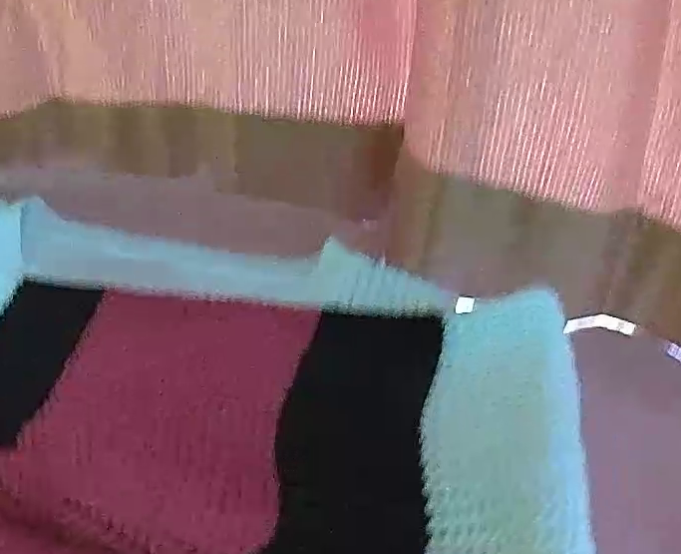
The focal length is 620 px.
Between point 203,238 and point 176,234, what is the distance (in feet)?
0.06

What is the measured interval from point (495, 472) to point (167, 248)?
22.2cm

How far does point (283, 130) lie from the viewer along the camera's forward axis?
1.258 ft

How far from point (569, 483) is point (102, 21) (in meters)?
0.35

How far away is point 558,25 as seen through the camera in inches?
10.77

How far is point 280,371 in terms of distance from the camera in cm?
24.8

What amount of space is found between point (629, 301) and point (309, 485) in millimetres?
264

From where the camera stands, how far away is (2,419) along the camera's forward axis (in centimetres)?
19.6

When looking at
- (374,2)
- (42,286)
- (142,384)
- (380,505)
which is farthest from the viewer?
(374,2)

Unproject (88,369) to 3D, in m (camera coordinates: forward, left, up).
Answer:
(0.230, 0.102, -0.036)

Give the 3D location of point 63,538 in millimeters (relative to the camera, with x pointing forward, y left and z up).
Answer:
(156, 82, -77)

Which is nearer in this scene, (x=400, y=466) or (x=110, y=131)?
(x=400, y=466)

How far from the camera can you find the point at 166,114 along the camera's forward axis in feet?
1.25

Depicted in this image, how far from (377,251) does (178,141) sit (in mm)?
148

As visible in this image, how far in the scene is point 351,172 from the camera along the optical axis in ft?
1.30

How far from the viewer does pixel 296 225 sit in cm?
39.3

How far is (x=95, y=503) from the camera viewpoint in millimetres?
171

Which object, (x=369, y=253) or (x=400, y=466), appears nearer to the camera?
(x=400, y=466)

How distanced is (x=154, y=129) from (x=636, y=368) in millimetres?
333

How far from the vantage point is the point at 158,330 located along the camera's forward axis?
26.2cm

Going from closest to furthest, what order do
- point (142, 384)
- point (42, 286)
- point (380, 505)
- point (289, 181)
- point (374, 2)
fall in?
point (380, 505) < point (142, 384) < point (42, 286) < point (374, 2) < point (289, 181)

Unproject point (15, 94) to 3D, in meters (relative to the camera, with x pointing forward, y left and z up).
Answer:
(0.364, 0.210, 0.137)

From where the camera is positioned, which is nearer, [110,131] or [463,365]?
[463,365]
